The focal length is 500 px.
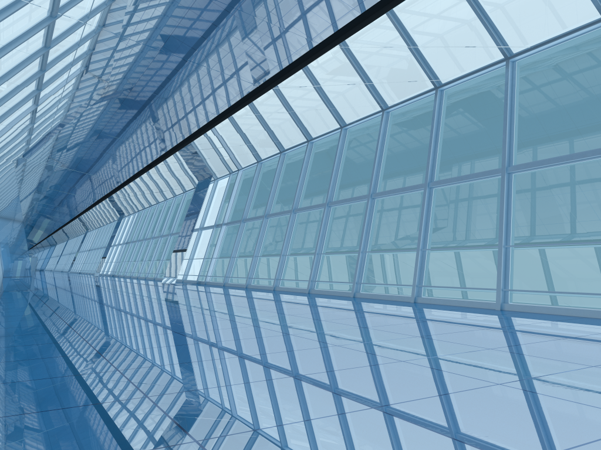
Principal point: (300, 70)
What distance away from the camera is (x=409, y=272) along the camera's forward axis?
42.0m

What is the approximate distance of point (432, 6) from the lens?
6.09 metres

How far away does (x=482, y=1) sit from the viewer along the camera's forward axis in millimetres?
6268

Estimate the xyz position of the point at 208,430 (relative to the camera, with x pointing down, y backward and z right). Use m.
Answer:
(1.77, -2.43, -0.45)

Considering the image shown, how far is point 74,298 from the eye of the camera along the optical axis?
12.3 meters

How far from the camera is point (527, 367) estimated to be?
12.1ft

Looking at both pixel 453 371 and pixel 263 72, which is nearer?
pixel 453 371

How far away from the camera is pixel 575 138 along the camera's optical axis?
5370 cm

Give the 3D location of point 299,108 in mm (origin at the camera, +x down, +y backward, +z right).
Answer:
(813, -10696, -32)

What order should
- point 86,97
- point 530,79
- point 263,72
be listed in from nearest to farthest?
point 263,72 → point 86,97 → point 530,79

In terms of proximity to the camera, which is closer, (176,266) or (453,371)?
(453,371)

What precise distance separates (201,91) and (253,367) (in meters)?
5.71

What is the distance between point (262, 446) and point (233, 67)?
6.06 meters

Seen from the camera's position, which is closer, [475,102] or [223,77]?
[223,77]

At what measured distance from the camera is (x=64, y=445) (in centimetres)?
227

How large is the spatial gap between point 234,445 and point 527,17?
678 centimetres

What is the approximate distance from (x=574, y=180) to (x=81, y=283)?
4899 cm

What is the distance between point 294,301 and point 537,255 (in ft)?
154

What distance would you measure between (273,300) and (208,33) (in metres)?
6.48

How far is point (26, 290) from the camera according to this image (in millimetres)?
16763

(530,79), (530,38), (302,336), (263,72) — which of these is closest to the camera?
(302,336)

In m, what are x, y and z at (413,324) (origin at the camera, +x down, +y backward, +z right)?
(3.19, -6.24, 1.42)

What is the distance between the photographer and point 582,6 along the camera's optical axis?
290 inches
